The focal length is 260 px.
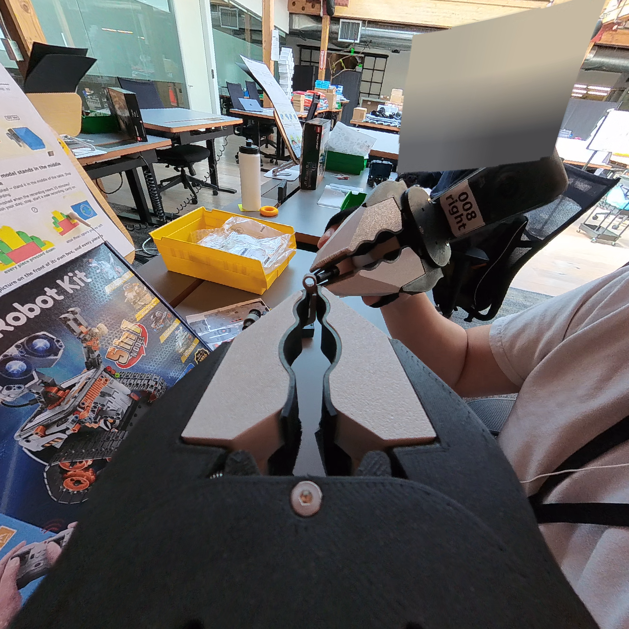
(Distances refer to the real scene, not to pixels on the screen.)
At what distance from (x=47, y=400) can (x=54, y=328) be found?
72 millimetres

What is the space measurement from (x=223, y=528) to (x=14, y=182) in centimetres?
49.7

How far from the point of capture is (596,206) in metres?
3.665

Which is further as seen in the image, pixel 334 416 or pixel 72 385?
pixel 72 385

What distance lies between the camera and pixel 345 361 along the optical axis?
0.285ft

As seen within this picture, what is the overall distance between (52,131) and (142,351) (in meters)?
0.344

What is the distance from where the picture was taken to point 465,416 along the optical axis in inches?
2.72

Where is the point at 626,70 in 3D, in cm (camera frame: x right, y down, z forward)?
(522.9, -408.2, 442.3)

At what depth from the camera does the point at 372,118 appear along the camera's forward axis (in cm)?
363.1

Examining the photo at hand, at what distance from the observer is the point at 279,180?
1357 millimetres

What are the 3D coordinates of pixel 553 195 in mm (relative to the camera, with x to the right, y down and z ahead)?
(158, -78, 174)

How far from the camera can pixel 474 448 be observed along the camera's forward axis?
0.062 m

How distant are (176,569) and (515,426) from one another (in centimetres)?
40.0

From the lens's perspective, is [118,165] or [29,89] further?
[118,165]

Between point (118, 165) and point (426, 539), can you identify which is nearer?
point (426, 539)

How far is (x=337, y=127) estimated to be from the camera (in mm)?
1399

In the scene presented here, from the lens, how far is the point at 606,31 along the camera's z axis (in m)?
4.351
